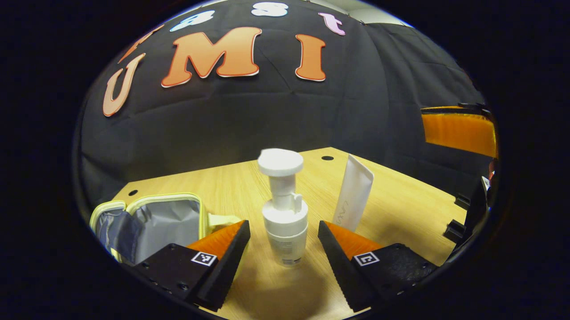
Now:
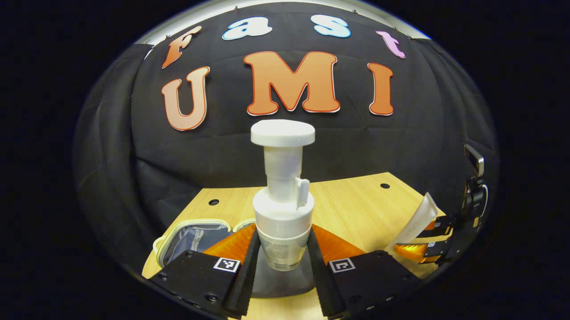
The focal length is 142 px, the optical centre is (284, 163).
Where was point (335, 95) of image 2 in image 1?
[254, 60]
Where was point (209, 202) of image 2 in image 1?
[129, 193]
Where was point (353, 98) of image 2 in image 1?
[275, 63]
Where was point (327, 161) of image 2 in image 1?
[247, 133]
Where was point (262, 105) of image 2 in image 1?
[176, 76]
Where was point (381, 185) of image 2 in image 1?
[323, 157]
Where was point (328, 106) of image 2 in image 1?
[245, 69]
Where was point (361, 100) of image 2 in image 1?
[286, 65]
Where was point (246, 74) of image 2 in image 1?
[171, 53]
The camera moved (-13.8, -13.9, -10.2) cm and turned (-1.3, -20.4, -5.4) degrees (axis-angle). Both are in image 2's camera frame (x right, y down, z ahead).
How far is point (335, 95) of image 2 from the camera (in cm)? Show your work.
Match in image 1: (254, 60)
Lens distortion: too large to triangulate
Estimated depth ≈ 49.4 cm
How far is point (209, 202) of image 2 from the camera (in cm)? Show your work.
Match in image 1: (129, 193)
Lens distortion: too large to triangulate
Estimated depth ≈ 61.3 cm
